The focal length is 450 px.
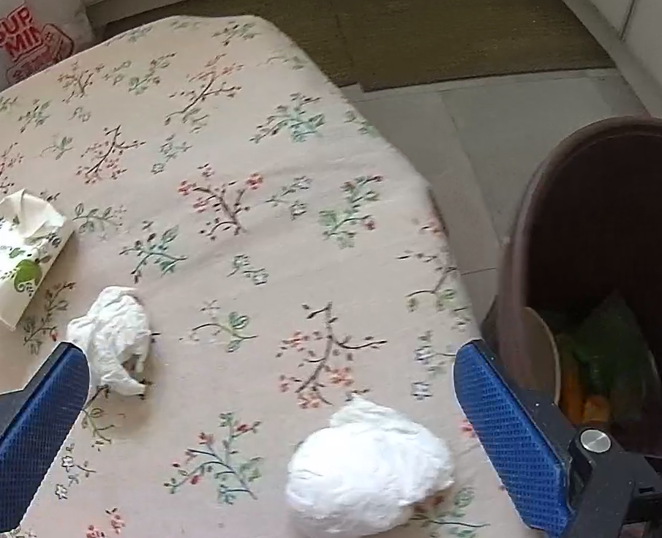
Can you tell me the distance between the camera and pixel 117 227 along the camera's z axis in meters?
0.268

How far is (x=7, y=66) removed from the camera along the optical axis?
0.577 meters

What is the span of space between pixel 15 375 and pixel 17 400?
20.7 centimetres

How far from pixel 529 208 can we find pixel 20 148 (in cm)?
38.8

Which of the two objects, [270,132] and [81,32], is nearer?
[270,132]

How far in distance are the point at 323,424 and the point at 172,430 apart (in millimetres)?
77

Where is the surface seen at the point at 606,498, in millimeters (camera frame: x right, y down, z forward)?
(46, 38, 57)

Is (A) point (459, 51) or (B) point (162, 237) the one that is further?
(A) point (459, 51)

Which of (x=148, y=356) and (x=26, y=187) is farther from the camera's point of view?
(x=26, y=187)

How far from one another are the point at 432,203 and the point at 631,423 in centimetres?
30.8

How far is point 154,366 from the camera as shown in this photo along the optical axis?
22.9 centimetres

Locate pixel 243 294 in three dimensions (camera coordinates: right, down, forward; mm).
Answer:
(-47, 14, 244)

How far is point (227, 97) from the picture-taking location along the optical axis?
1.015ft

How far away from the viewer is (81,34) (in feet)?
2.259

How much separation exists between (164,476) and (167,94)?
275 mm

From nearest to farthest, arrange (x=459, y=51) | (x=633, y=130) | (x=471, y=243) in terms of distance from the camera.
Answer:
(x=633, y=130)
(x=471, y=243)
(x=459, y=51)

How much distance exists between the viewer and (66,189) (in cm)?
28.6

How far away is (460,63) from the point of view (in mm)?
661

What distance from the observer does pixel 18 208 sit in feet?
0.805

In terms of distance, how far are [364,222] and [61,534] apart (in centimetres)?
25.3

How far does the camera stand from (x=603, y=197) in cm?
28.1

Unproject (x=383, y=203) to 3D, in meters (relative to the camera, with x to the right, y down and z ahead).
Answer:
(0.031, -0.038, 0.263)

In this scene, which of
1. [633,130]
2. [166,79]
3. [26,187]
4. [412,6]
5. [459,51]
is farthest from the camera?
[412,6]
